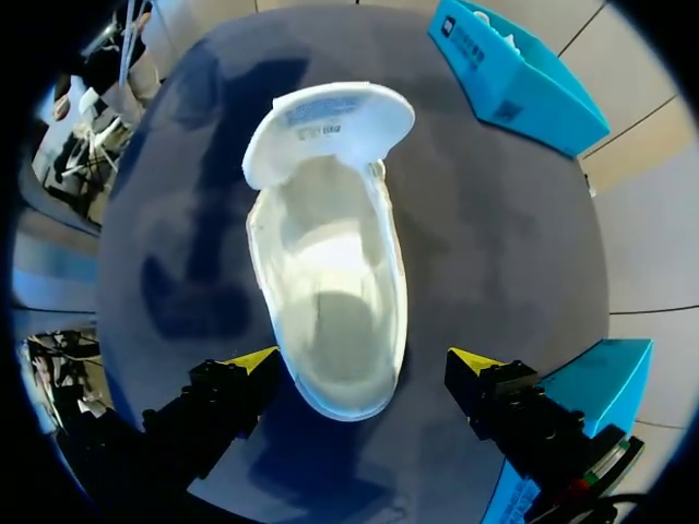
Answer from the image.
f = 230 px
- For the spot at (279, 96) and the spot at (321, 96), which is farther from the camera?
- the spot at (279, 96)
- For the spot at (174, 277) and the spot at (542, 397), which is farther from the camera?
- the spot at (174, 277)
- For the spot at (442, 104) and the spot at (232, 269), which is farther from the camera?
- the spot at (442, 104)
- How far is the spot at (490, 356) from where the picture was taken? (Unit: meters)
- 0.230 m
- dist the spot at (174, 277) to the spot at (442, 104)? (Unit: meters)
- 0.440 m
